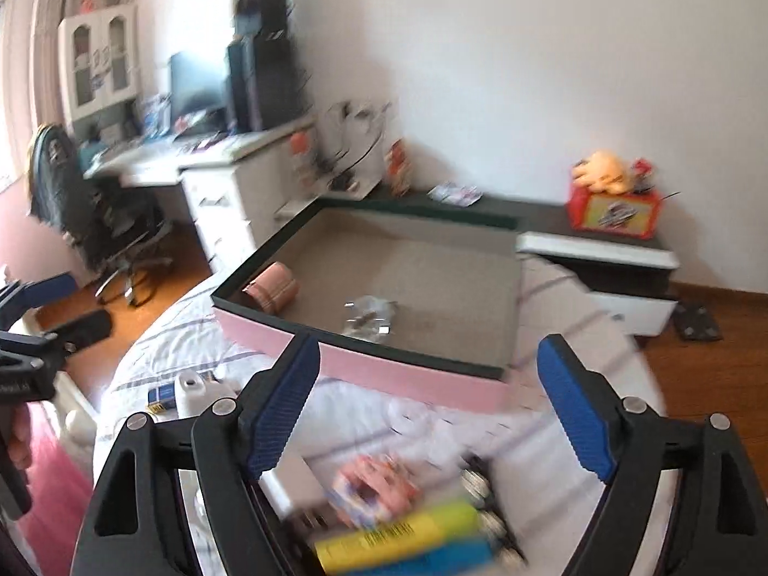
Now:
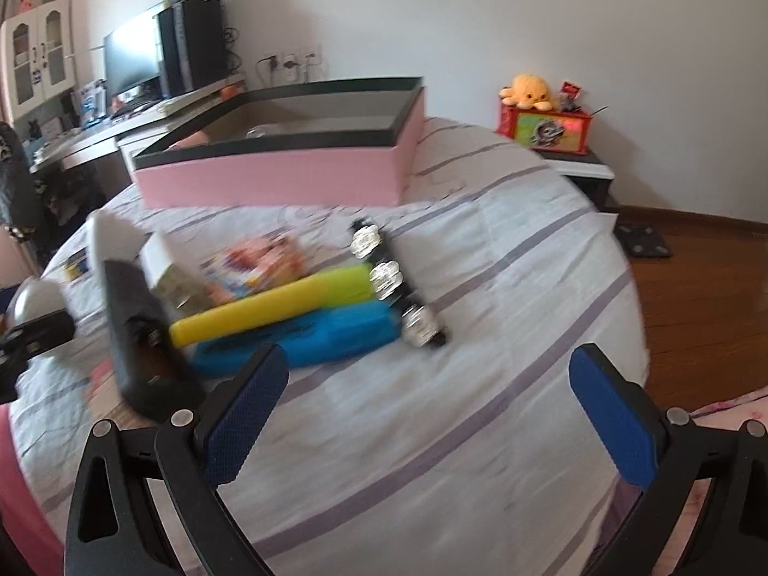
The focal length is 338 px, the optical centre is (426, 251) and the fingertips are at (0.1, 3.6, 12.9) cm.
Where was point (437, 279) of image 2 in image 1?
[527, 512]
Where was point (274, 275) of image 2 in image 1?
[394, 509]
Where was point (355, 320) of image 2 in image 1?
[463, 558]
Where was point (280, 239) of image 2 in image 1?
[394, 463]
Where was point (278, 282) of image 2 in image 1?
[398, 515]
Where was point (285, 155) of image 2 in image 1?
[390, 363]
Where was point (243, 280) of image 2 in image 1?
[368, 514]
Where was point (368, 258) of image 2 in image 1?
[478, 506]
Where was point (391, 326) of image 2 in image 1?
[488, 553]
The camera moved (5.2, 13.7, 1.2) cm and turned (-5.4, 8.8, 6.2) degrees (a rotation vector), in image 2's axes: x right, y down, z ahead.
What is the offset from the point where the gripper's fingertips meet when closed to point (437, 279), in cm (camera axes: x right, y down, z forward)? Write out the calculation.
Same point in image 1: (527, 512)
Lens distortion: too large to triangulate
Depth by eye ≈ 18.4 cm
Right of the camera = (x - centre x) · depth / focal length = (437 - 426) · 18.4 / 338 = 0.6 cm
Down from the camera = (y - centre y) · depth / focal length = (279 - 251) · 18.4 / 338 = 1.5 cm
Offset = (right, down, depth) - fingertips = (0.6, 1.5, 18.4) - (0.1, 3.6, 12.9) = (0.5, -2.1, 5.5) cm
Between the fingers? no
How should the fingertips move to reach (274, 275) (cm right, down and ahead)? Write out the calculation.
Same point in image 1: (394, 509)
Lens distortion: too large to triangulate
Depth by eye ≈ 16.4 cm
Right of the camera ≈ -8.0 cm
Down from the camera ≈ 1.3 cm
Offset = (right, down, depth) - fingertips = (-8.0, 1.3, 16.4) - (0.1, 3.6, 12.9) = (-8.1, -2.3, 3.5) cm
Between the fingers? no
